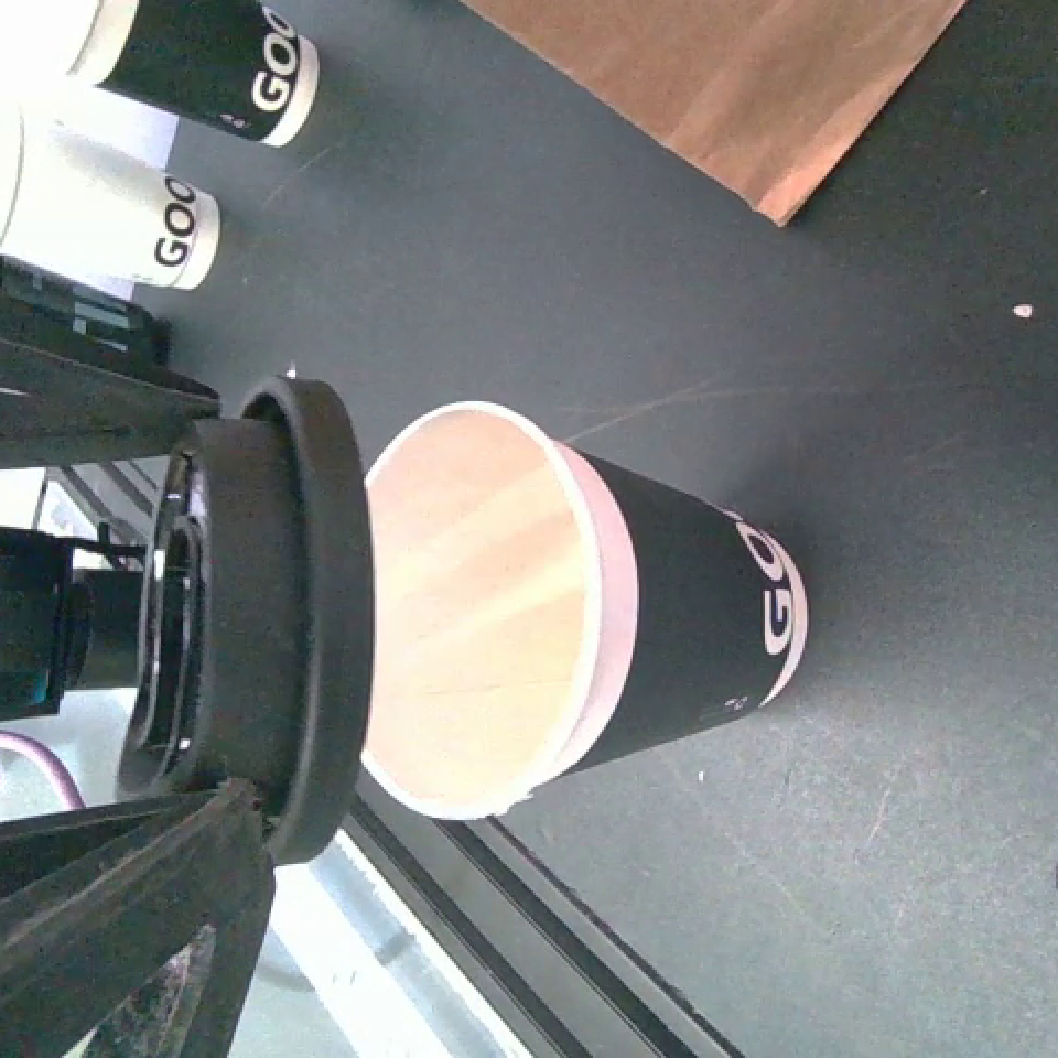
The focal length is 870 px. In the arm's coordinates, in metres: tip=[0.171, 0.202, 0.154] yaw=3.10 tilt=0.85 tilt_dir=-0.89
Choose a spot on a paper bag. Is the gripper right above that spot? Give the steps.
Paper bag: at (761, 89)
Going straight down, the gripper lands at: (1027, 734)
Gap right in the image ≈ -0.043 m
Gap up in the image ≈ 0.166 m
Image right, in the arm's axes = (cos(yaw), sin(yaw)) = (cos(3.10), sin(3.10)) = (-0.999, 0.042)
Image up, in the arm's axes = (-sin(yaw), cos(yaw)) = (-0.042, -0.999)
Move = gap right × image right + gap up × image up = -0.043 × (-0.999, 0.042) + 0.166 × (-0.042, -0.999) = (0.036, -0.168) m
Goal = tip + move = (0.171, 0.202) + (0.036, -0.168) = (0.207, 0.034) m
Length of the move = √(0.036² + (-0.168)²) = 0.172 m
Lined up (within 0.02 m)? 0.172 ≥ 0.02, so no
